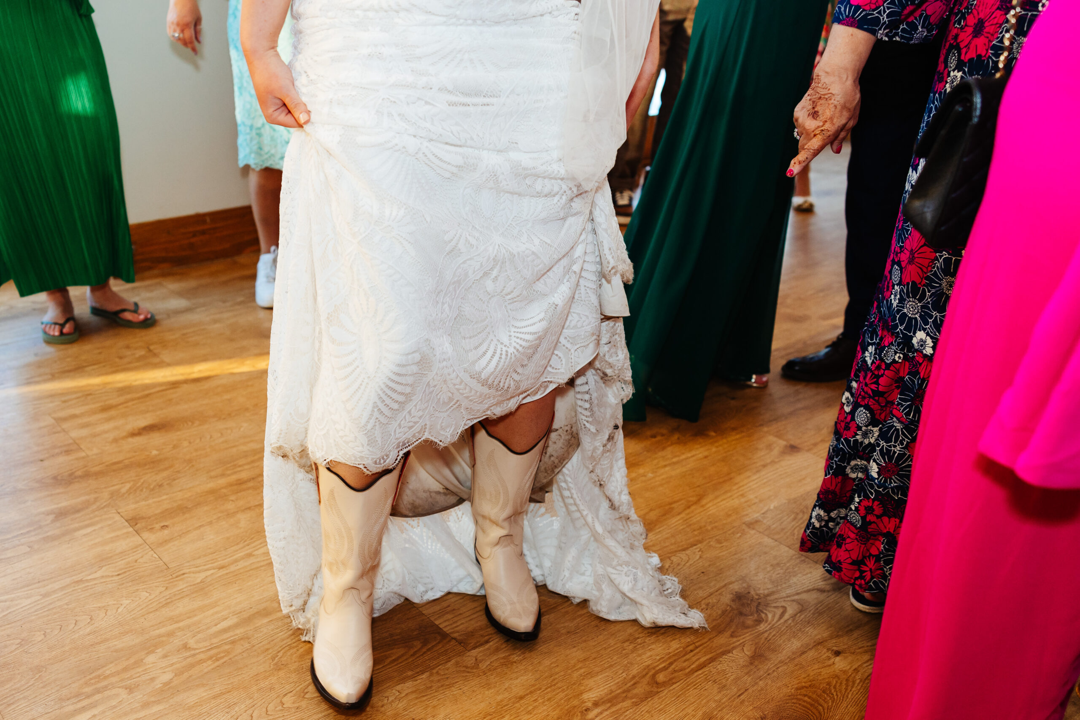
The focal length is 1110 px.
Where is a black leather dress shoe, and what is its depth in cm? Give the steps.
Position in the image: (824, 363)
Edge pixels: (784, 376), (857, 349)
Apparent size = sqrt((857 - 784)^2 + (376 - 349)^2) = 78 px
Real size ≈ 20.6 cm
Depth = focal length * real size / apparent size = 1110 * 20.6 / 78 = 293.2 cm
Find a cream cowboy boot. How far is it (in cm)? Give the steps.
Position in the image: (504, 533)
Edge pixels: (483, 425), (515, 639)
Apparent size = sqrt((515 - 483)^2 + (639 - 425)^2) = 216 px
Real size ≈ 37.6 cm
Depth = focal length * real size / apparent size = 1110 * 37.6 / 216 = 193.2 cm
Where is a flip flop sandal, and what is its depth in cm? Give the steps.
Position in the image: (121, 319)
Edge pixels: (90, 310), (155, 322)
Apparent size = sqrt((155 - 90)^2 + (322 - 310)^2) = 66 px
Real size ≈ 18.6 cm
Depth = focal length * real size / apparent size = 1110 * 18.6 / 66 = 312.8 cm
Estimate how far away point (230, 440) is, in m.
2.488
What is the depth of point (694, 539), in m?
2.209
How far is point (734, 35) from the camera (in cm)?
239.1
